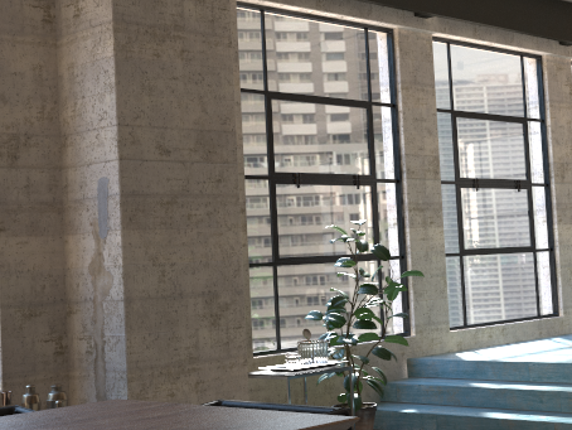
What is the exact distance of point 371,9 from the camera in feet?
29.0

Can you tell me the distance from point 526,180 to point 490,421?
350 cm

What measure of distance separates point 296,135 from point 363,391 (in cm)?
202

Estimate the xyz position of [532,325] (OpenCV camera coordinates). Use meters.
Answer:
(2.27, 1.02, 10.23)

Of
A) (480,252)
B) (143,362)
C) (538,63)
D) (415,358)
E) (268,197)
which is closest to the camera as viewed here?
(143,362)

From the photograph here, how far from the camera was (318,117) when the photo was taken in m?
8.53

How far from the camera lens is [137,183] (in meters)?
6.49

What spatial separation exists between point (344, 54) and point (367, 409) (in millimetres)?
2829

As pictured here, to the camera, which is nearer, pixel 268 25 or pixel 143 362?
pixel 143 362

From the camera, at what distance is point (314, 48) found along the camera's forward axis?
855 centimetres

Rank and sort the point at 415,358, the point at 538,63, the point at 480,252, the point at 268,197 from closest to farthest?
the point at 268,197 → the point at 415,358 → the point at 480,252 → the point at 538,63

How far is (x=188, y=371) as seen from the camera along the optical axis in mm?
6662

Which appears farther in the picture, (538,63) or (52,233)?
(538,63)

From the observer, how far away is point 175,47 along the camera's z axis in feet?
22.2

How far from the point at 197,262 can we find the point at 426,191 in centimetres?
308

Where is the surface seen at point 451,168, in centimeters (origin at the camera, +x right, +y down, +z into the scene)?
(144, -41, 967)

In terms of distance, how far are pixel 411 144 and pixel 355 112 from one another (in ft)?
2.08

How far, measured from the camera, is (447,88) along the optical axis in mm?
9702

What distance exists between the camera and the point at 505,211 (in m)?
10.2

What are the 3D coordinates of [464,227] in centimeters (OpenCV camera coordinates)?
(156, 11, 973)

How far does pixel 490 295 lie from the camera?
391 inches

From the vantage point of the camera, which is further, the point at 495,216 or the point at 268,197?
the point at 495,216

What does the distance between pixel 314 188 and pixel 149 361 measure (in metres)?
2.45
